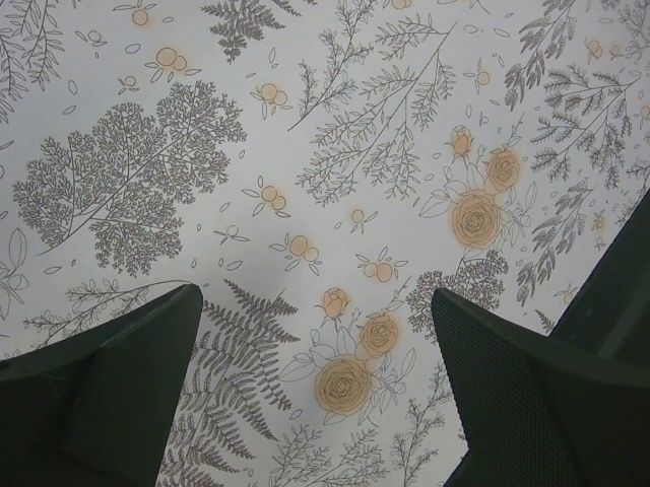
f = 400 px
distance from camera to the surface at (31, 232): 21.3 centimetres
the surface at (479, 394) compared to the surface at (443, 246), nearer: The surface at (479, 394)
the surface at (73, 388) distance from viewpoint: 7.4 centimetres
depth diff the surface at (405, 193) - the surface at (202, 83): 3.6 centimetres
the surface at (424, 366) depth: 27.8 centimetres
